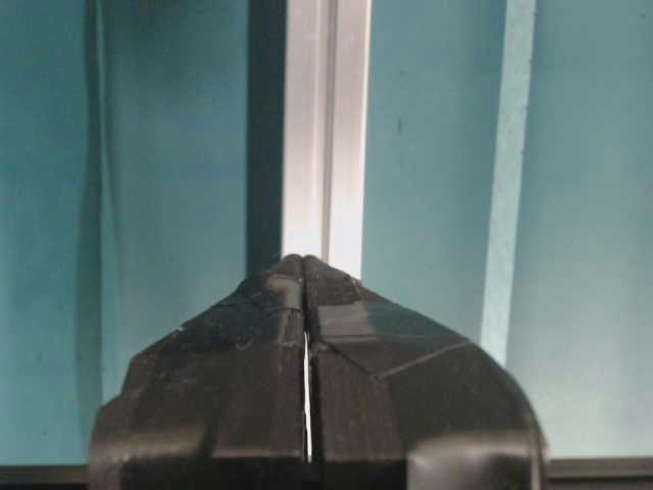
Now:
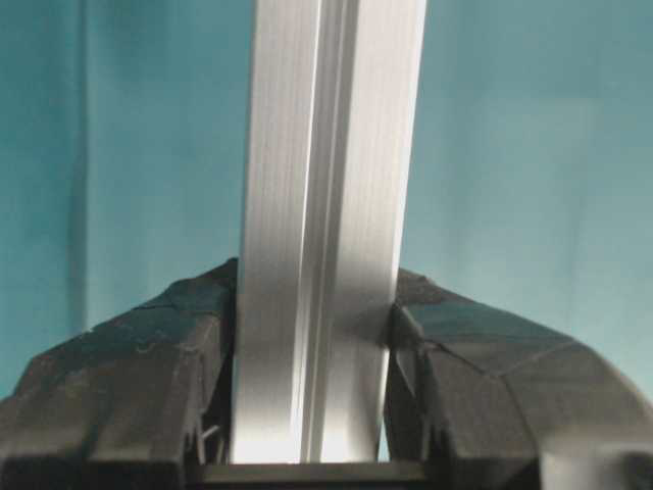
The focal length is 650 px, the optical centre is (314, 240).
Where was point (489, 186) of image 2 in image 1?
out of view
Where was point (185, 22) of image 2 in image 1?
out of view
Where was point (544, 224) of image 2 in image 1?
out of view
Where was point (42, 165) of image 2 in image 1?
[22, 180]
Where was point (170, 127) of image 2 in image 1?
[208, 116]
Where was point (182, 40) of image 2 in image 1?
out of view
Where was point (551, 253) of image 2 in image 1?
out of view
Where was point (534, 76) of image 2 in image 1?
out of view
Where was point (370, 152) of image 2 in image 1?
moved
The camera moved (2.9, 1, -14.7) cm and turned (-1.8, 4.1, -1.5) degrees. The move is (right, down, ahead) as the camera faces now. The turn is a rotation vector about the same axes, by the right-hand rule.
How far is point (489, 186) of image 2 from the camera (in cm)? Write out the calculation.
In image 1: out of view, so can't triangulate
Depth by eye ≈ 43.2 cm
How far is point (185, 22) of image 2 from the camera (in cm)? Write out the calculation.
In image 1: out of view, so can't triangulate
Depth by eye ≈ 40.9 cm
